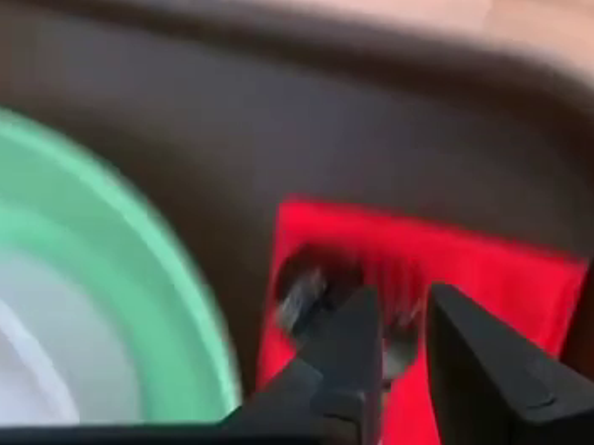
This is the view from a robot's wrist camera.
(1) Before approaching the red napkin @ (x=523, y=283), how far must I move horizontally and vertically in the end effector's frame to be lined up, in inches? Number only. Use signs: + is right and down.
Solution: [2.1, 1.5]
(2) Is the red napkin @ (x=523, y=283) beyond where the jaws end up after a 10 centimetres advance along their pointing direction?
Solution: No.
